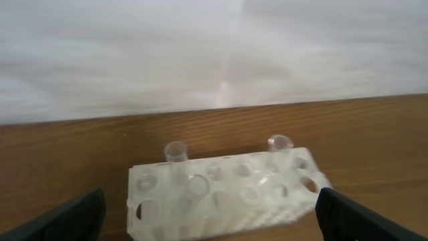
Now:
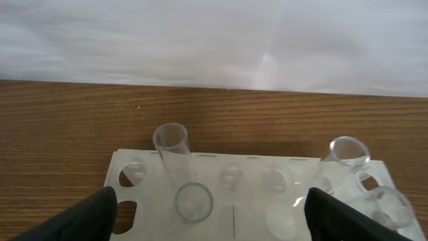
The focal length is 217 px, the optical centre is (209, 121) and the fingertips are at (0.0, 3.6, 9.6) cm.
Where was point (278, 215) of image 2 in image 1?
[248, 192]
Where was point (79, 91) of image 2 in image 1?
[67, 128]
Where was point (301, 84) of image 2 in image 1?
[251, 99]
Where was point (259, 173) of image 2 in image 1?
[232, 167]
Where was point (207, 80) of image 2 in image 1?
[179, 105]
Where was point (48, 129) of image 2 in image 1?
[44, 165]
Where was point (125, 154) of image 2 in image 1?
[138, 168]
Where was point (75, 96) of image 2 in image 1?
[64, 132]
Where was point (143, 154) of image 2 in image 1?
[151, 166]
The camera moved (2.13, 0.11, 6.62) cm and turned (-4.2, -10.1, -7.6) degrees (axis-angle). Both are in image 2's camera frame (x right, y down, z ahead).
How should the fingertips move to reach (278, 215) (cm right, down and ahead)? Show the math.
Match in image 1: (248, 192)
Lens distortion: small
Corrected for the turn = (248, 192) rotated by (4.2, 10.1, 7.6) degrees = (279, 185)
Parallax in y = 185 - 215 = -30 px
Pixels from centre = 185 - 121 = 64 px
Depth = (focal length * move down - pixels from centre * move ahead) / parallax = (217 * 0.11 - 64 * 6.62) / (-30) = (23.87 - 423.68) / (-30) = -399.81 / (-30) = 13.3 cm
Right of the camera = (x - centre x) * depth / focal length = (278 - 209) * 13.3 / 217 = 4.2 cm
Down from the camera = (y - centre y) * depth / focal length = (215 - 121) * 13.3 / 217 = 5.8 cm
Offset = (right, down, depth) - fingertips = (4.2, 5.8, 13.3) - (0.0, 3.6, 9.6) = (4.2, 2.2, 3.7) cm
If I closed now, would that point be between the fingertips? no
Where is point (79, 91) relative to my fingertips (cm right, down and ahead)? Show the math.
Match in image 1: (67, 128)
Lens distortion: small
Corrected for the turn = (67, 128) rotated by (4.2, 10.1, 7.6) degrees = (117, 97)
Parallax in x = 117 - 79 = 38 px
Pixels from centre = 117 - 209 = -92 px
Depth = (focal length * move right - pixels from centre * move ahead) / parallax = (217 * 2.13 - (-92) * 6.62) / 38 = (462.21 - (-609.04)) / 38 = 1071.25 / 38 = 28.2 cm
Right of the camera = (x - centre x) * depth / focal length = (79 - 209) * 28.2 / 217 = -16.9 cm
Down from the camera = (y - centre y) * depth / focal length = (91 - 121) * 28.2 / 217 = -3.9 cm
Offset = (right, down, depth) - fingertips = (-16.9, -3.9, 28.2) - (0.0, 3.6, 9.6) = (-16.9, -7.5, 18.6) cm
If I closed now, would that point be between the fingertips? no
